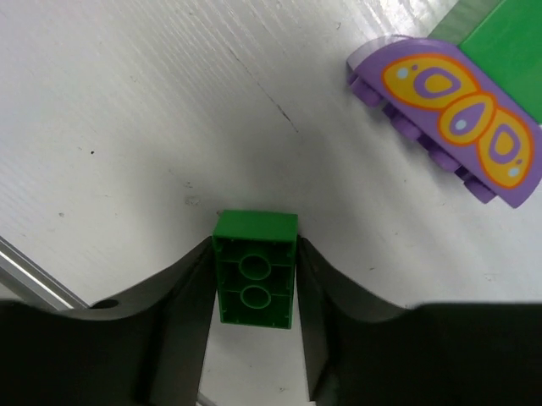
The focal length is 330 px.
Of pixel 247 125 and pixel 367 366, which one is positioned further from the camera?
pixel 247 125

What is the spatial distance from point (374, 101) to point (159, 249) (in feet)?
0.392

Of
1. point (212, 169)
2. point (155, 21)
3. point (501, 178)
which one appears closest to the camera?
point (501, 178)

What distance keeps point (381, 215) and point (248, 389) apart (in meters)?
0.143

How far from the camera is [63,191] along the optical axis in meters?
0.152

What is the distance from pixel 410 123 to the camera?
0.091m

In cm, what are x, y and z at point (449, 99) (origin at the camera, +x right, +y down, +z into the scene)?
(4.6, -2.8, 8.4)

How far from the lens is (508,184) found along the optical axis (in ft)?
0.304

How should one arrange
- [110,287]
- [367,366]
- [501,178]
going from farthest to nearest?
[110,287] > [501,178] > [367,366]

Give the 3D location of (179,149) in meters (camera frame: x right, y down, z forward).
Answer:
(-0.038, -0.024, 0.135)

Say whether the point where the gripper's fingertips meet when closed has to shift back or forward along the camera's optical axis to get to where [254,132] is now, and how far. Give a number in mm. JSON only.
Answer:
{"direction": "back", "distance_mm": 22}

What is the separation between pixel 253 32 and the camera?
0.111 meters

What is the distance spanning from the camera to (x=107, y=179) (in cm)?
14.6

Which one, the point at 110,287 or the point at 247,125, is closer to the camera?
the point at 247,125

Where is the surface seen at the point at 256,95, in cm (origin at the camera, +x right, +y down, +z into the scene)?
(-0.6, -4.1, 12.1)

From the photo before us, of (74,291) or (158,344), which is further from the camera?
(74,291)

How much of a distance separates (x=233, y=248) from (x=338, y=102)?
6.8cm

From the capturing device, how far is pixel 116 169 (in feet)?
0.470

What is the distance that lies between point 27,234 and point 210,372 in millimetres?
129

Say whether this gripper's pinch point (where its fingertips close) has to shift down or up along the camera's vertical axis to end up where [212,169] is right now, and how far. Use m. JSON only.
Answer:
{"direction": "up", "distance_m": 0.032}

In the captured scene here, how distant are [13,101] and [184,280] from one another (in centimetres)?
11.1

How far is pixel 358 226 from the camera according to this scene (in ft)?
0.463

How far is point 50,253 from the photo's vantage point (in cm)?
17.2

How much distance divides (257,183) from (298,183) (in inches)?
0.68

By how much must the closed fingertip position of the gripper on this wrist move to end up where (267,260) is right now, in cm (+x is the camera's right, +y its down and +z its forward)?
(0.5, 0.3, -2.1)

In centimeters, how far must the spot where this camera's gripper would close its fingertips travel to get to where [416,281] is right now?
7.5

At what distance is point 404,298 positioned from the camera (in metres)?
0.156
